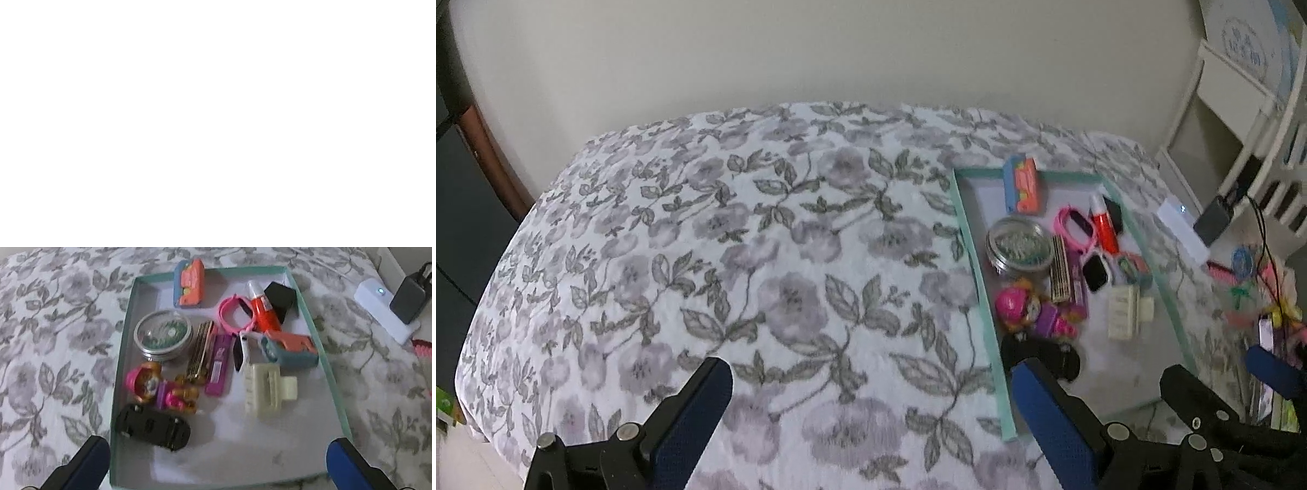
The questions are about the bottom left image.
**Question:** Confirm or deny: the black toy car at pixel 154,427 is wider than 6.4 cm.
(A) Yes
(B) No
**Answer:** (B)

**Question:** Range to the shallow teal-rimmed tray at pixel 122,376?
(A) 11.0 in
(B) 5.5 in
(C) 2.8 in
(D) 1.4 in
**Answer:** (A)

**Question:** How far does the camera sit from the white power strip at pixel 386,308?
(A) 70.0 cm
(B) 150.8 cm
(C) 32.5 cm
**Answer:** (C)

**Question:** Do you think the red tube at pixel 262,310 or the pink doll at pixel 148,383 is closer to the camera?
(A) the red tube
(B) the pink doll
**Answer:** (B)

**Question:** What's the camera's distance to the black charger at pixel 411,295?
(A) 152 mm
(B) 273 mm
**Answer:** (B)

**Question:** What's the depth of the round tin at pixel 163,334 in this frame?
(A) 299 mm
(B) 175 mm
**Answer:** (A)

